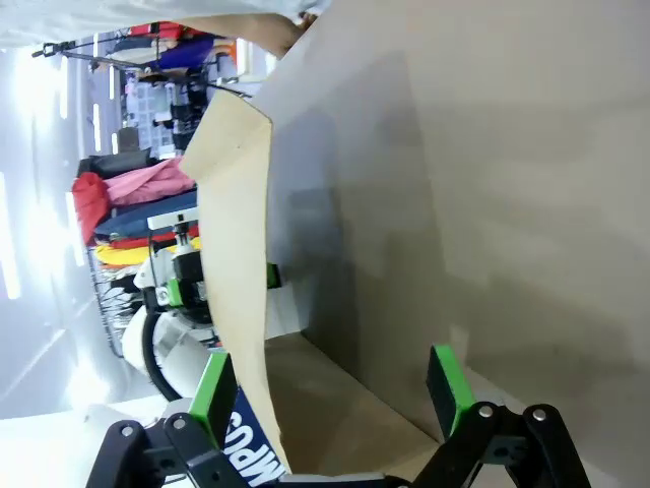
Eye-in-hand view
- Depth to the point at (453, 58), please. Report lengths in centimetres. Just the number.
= 12.3
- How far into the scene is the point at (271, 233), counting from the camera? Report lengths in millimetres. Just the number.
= 431
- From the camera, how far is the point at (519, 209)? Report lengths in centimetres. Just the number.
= 11.4
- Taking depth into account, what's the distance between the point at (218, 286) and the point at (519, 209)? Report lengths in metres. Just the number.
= 0.236
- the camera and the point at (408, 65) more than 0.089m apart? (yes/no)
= Yes.
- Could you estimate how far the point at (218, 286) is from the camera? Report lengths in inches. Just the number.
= 11.4
